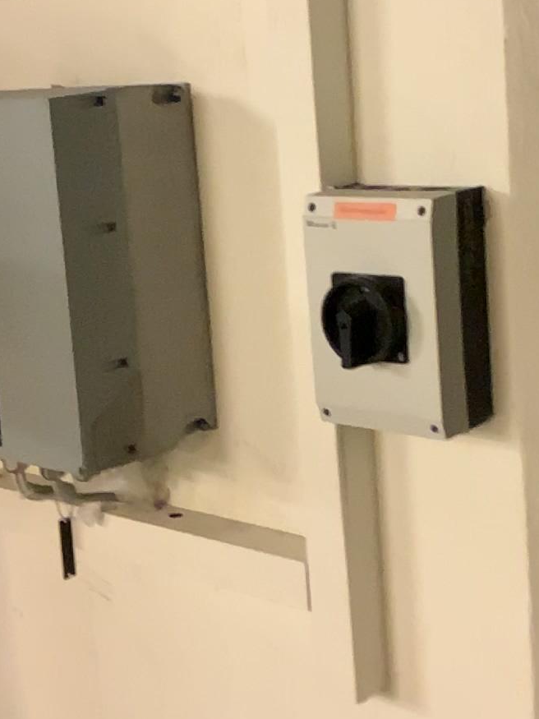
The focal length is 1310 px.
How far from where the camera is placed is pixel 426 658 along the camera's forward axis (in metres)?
1.45

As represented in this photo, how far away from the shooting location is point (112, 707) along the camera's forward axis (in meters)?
1.85

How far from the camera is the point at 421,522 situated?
1414 millimetres

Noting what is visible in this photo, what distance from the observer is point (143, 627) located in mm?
1758

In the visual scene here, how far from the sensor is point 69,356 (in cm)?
145

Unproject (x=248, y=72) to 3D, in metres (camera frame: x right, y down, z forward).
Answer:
(-0.02, -0.31, 1.41)

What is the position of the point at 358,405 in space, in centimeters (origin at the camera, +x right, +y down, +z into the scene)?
(9, 5, 131)

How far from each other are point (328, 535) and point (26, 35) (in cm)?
74

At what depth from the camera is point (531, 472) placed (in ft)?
4.26

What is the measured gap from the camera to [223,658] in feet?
5.47

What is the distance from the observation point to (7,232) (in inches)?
57.0

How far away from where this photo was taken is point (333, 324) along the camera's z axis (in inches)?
51.6

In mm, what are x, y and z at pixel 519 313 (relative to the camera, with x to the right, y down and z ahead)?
(241, -44, 1252)
